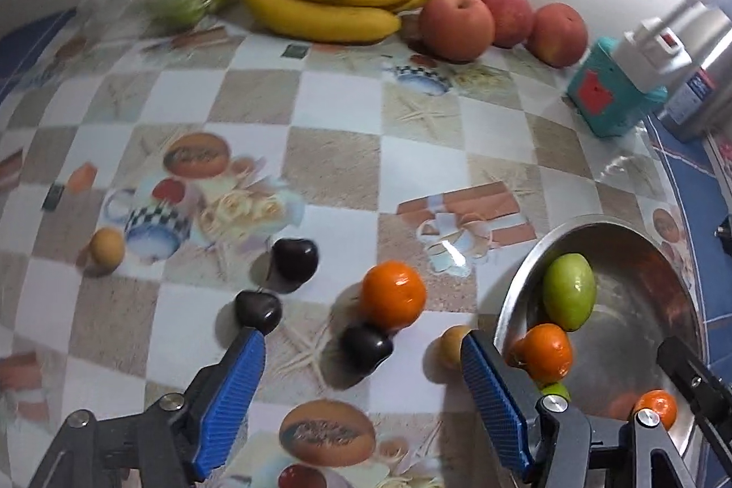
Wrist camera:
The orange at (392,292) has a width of 3.6 centimetres.
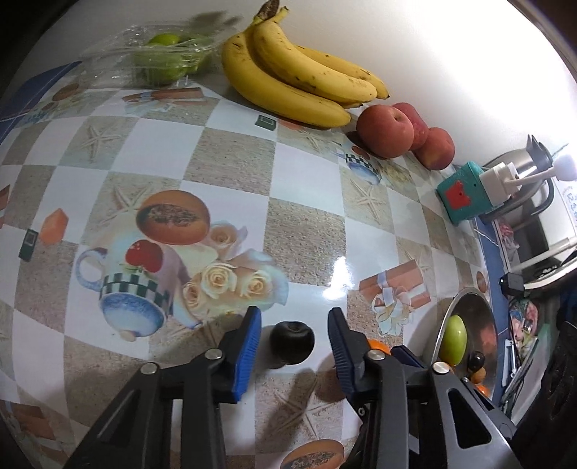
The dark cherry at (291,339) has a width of 2.6 centimetres.
